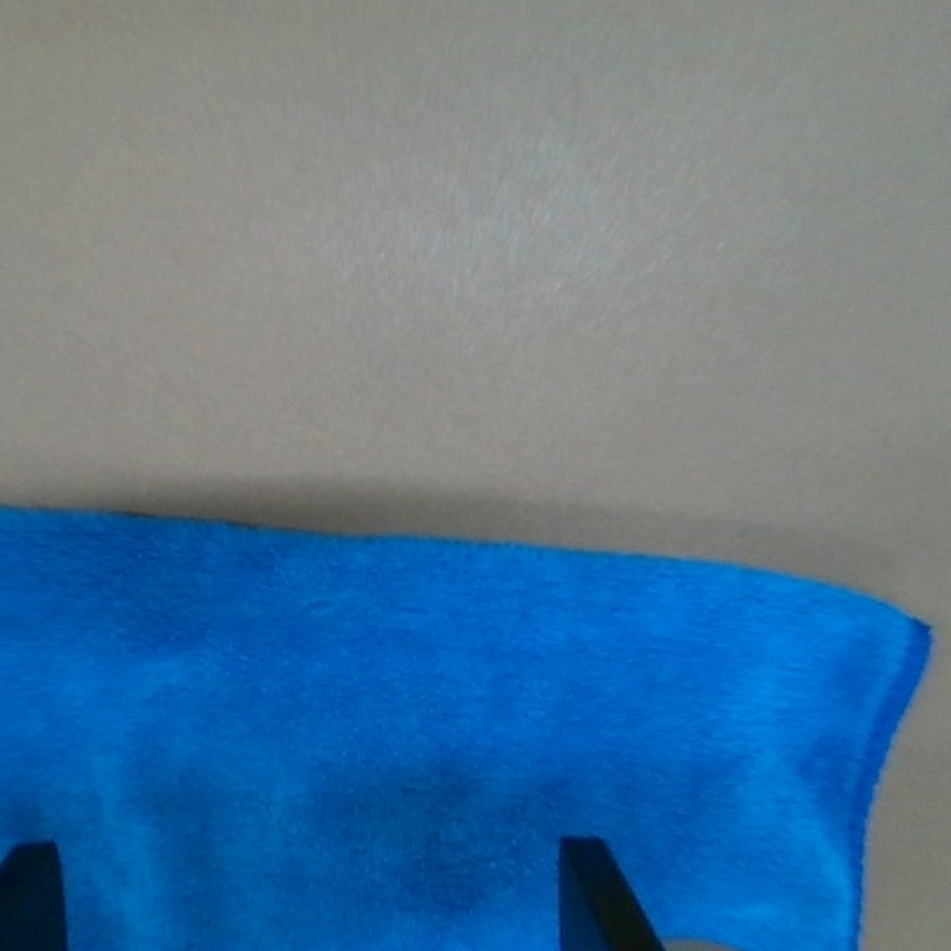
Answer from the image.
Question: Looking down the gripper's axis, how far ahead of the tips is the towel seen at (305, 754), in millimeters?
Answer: About 35mm along the axis.

